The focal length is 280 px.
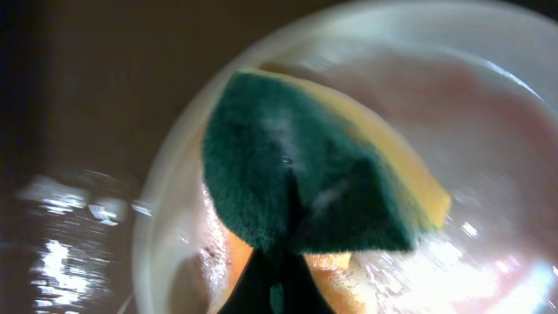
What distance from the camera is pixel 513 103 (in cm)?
11.0

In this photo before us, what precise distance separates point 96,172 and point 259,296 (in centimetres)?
8.8

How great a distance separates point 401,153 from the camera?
0.11 metres

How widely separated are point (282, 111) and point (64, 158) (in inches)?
3.48

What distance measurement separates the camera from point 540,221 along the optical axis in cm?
11.9

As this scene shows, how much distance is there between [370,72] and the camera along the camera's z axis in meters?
0.11

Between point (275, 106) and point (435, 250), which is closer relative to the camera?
point (275, 106)

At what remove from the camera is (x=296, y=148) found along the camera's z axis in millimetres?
92

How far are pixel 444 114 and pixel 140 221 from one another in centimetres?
12.9

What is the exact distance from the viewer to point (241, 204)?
0.301ft

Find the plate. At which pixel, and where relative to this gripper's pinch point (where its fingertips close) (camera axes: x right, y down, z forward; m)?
(497, 122), offset (0.087, -0.048, 0.016)

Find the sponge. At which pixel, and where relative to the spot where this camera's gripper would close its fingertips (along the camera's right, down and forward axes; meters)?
(296, 174), offset (0.006, -0.028, -0.004)

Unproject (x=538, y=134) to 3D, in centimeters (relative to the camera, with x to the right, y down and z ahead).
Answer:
(10.4, -0.9, 11.2)

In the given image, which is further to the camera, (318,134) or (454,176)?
(454,176)

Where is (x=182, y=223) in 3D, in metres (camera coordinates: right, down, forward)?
(-0.040, 0.027, 0.115)

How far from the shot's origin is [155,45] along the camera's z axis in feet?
0.34

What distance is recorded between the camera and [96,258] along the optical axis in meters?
0.12

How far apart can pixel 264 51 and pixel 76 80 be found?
0.234 ft
